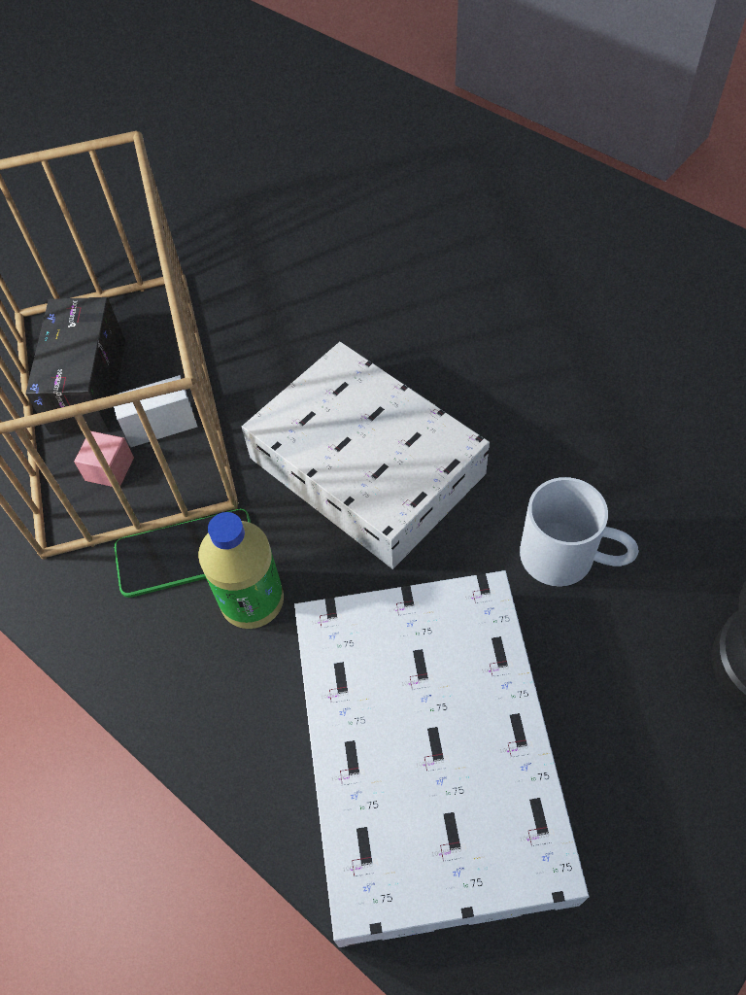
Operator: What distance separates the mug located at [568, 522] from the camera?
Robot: about 36.7 inches
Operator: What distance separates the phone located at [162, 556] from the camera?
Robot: about 36.8 inches
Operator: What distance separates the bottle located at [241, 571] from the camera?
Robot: about 31.8 inches
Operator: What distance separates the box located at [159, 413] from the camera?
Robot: about 38.8 inches
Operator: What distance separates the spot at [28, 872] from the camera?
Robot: about 55.2 inches
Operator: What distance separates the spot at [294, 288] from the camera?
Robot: about 44.6 inches
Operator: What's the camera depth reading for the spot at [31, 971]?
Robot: about 52.4 inches
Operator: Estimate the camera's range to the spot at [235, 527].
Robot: about 31.0 inches
